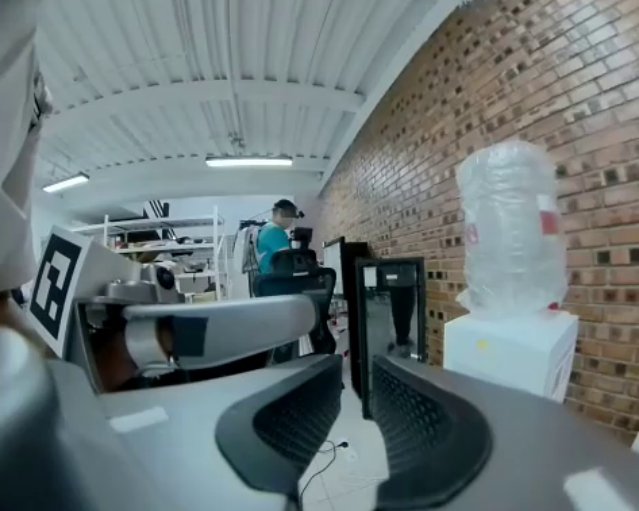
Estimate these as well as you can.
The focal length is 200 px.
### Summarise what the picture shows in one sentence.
A wide-angle view past dark gripper fingers shows an indoor workspace with a brick wall, a plastic-wrapped bottle on a white unit, an office chair, shelving and a person in the background.

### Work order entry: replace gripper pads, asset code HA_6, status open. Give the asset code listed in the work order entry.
The asset code is HA_6.

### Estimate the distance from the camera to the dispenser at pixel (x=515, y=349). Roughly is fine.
roughly 0.3m

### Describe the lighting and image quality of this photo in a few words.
Brightly lit indoors, slightly soft, with wide-angle distortion.

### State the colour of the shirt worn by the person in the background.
The shirt is teal.

